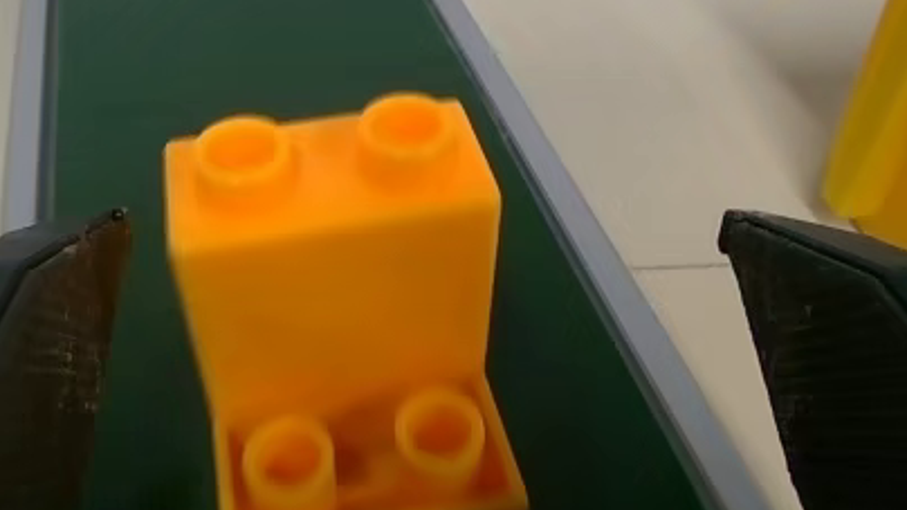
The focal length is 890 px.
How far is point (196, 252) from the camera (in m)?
0.085
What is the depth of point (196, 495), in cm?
10.3
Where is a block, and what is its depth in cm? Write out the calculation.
Location: (337, 317)
Opposite edges: (197, 356), (491, 305)
Size in pixels = sqrt((491 - 197)^2 + (356 - 305)^2) = 298 px
Actual size: about 3.4 cm
Depth = focal length * actual size / size in pixels = 890 * 3.4 / 298 = 10.2 cm
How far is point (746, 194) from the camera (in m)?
0.244
